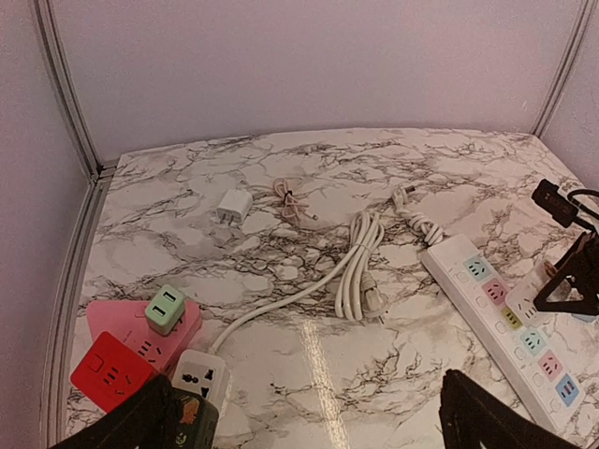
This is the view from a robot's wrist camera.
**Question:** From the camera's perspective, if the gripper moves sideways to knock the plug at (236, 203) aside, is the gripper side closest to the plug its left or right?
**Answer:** Left.

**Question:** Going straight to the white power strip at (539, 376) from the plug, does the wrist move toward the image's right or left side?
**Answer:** Right.

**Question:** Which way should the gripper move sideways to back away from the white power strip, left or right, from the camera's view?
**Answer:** Left.

